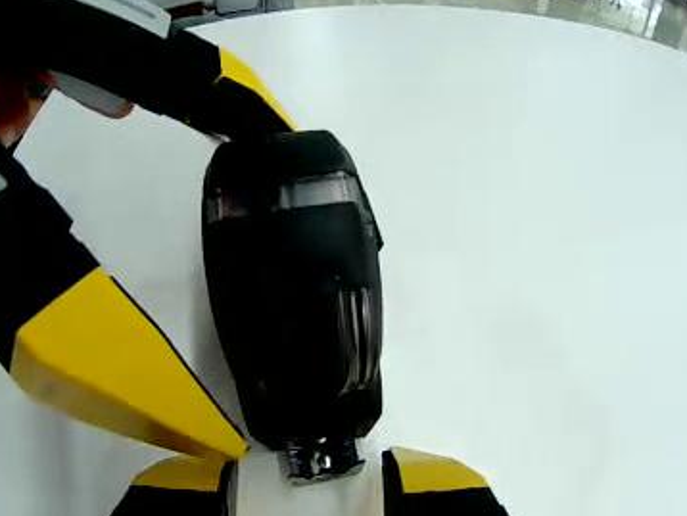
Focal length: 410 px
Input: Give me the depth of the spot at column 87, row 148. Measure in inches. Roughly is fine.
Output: 10
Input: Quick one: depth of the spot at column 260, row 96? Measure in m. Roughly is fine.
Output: 0.14
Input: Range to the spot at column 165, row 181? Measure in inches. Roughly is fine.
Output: 9
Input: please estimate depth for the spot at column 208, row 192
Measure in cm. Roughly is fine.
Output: 10
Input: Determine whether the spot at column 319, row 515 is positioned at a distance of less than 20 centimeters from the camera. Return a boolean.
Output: true
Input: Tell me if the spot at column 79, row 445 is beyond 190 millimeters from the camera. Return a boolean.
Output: false
